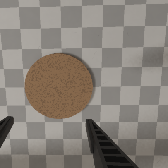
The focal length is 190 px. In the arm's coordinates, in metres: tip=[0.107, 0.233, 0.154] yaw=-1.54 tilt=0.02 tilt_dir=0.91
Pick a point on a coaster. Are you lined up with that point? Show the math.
Coaster: pixel (58, 86)
Going straight down, the gripper lands at: (57, 80)
Gap right in the image: about 0.002 m
Gap up in the image: about -0.007 m
Image right, in the arm's axes = (cos(yaw), sin(yaw)) = (cos(-1.54), sin(-1.54)) = (0.031, -1.000)
Image up, in the arm's axes = (-sin(yaw), cos(yaw)) = (1.000, 0.031)
Move = gap right * image right + gap up * image up = 0.002 * (0.031, -1.000) + (-0.007) * (1.000, 0.031) = (-0.007, -0.002) m
Target = tip + move = (0.107, 0.233) + (-0.007, -0.002) = (0.100, 0.231) m
Length of the move = sqrt((-0.007)^2 + (-0.002)^2) = 0.007 m
Lined up (within 0.02 m)? 0.007 < 0.02, so yes
